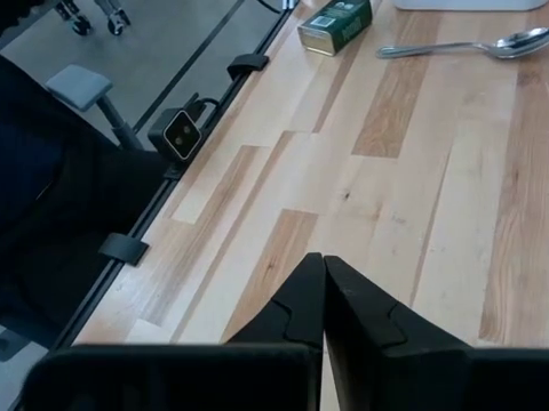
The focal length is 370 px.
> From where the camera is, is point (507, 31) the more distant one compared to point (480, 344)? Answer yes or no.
Yes
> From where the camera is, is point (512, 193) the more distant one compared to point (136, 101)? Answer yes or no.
No
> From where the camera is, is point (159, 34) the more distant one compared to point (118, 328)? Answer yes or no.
Yes
